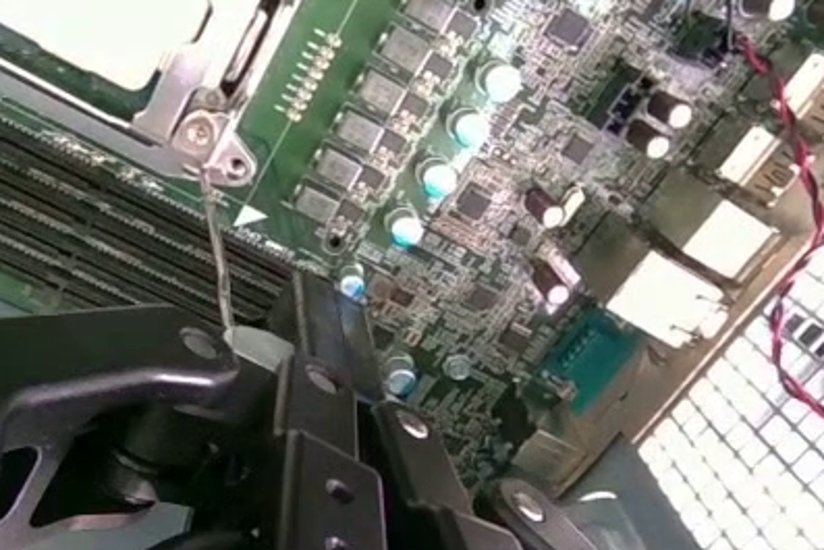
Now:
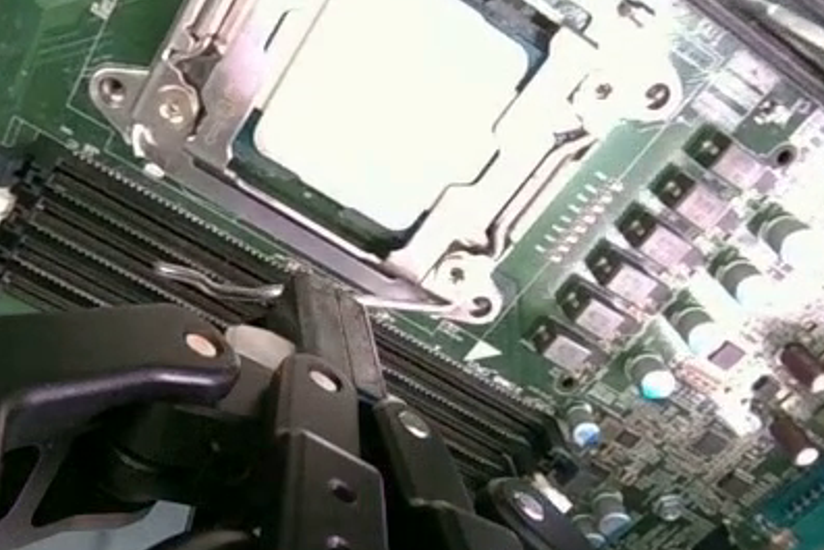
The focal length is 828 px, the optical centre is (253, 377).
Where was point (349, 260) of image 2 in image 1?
[107, 129]
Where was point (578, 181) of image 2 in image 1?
[299, 39]
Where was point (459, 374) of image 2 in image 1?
[234, 240]
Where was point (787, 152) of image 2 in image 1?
out of view
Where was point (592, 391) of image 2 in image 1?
[360, 250]
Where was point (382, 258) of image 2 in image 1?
[131, 122]
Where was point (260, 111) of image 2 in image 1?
out of view
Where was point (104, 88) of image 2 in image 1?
out of view
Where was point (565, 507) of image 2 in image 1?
hidden
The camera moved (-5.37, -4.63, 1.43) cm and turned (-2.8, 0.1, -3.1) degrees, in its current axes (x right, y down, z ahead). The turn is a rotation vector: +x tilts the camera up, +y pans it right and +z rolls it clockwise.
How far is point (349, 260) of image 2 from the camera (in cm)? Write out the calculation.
Match in image 1: (107, 129)
Lens distortion: small
With the camera's turn undone = (107, 129) rotated by (2.8, -0.1, 3.1) degrees = (118, 76)
Parallax in x = 118 - 349 = -231 px
Pixels from centre = 118 - 253 = -135 px
Depth = (focal length * move right - pixels from centre * move ahead) / parallax = (828 * (-5.37) - (-135) * 1.43) / (-231) = (-4446.36 - (-193.05)) / (-231) = -4253.31 / (-231) = 18.4 cm
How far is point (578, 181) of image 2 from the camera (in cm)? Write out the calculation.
Match in image 1: (299, 39)
Lens distortion: small
With the camera's turn undone = (299, 39) rotated by (2.8, -0.1, 3.1) degrees = (318, -6)
Parallax in x = 318 - 578 = -260 px
Pixels from centre = 318 - 253 = 65 px
Depth = (focal length * move right - pixels from centre * move ahead) / parallax = (828 * (-5.37) - 65 * 1.43) / (-260) = (-4446.36 - 92.95) / (-260) = -4539.31 / (-260) = 17.5 cm
